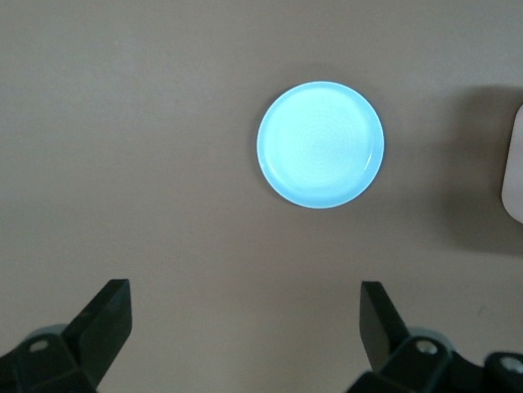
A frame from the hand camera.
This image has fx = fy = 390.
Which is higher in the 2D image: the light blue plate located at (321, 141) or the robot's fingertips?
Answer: the light blue plate located at (321, 141)
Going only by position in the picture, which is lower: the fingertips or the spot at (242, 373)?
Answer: the spot at (242, 373)
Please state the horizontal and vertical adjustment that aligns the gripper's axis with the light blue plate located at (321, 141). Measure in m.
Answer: 0.087 meters right, 0.046 meters up
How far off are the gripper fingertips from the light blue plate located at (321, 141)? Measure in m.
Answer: 0.438 meters
